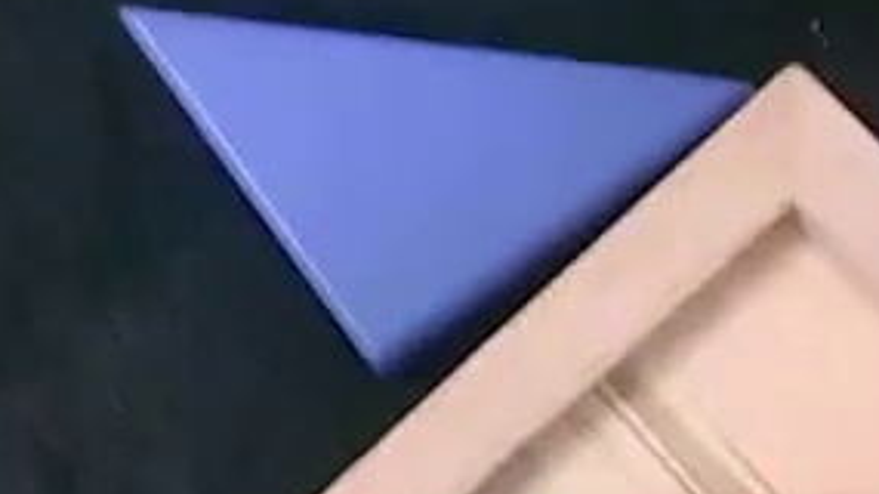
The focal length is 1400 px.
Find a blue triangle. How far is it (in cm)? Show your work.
Location: (417, 171)
Opposite edges: (398, 362), (435, 46)
Apparent size = sqrt((435 - 398)^2 + (362 - 46)^2) = 318 px
Actual size ≈ 3.2 cm
Depth = focal length * actual size / apparent size = 1400 * 3.2 / 318 = 14.1 cm
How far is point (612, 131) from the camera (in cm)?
13.8
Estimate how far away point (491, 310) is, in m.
0.145
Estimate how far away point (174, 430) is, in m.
0.150
